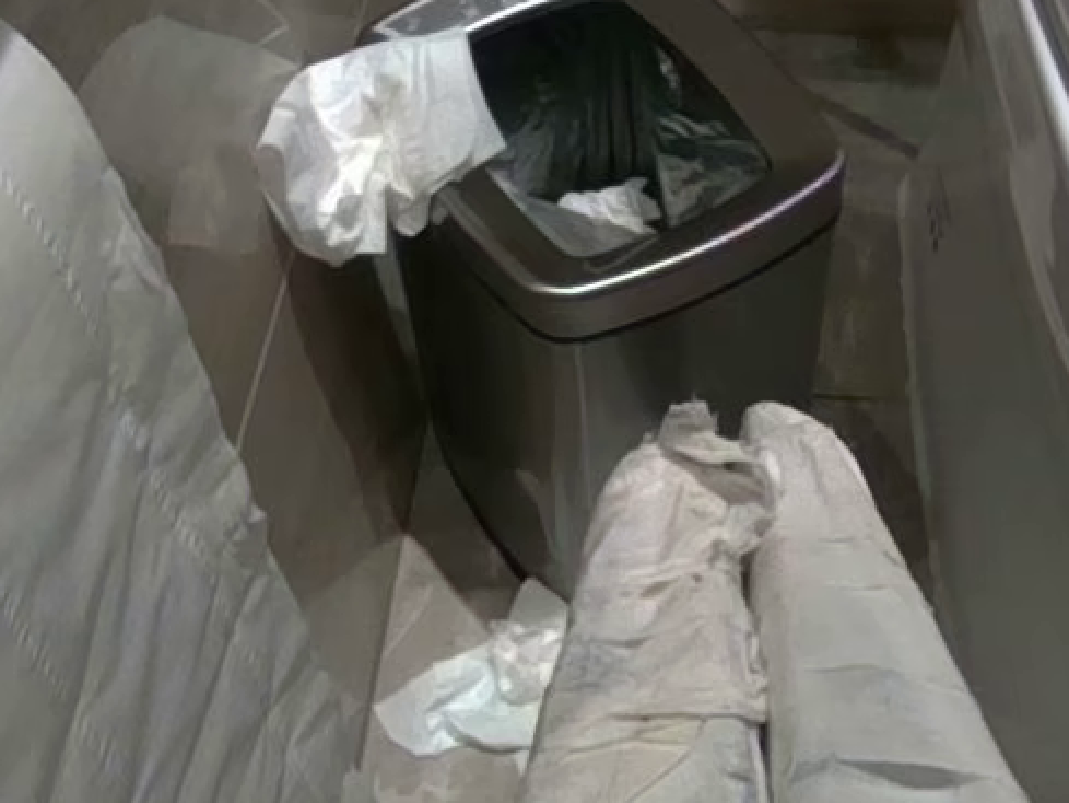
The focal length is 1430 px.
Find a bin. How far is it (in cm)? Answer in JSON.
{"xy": [584, 322], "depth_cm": 61.4}
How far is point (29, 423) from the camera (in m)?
0.225
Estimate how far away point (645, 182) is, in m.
0.791
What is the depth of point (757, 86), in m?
0.671
